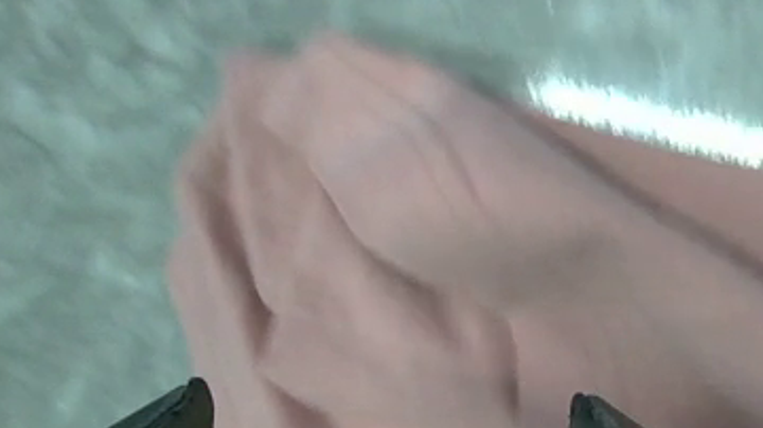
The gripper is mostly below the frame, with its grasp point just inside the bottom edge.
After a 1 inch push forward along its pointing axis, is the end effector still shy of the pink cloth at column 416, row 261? Yes
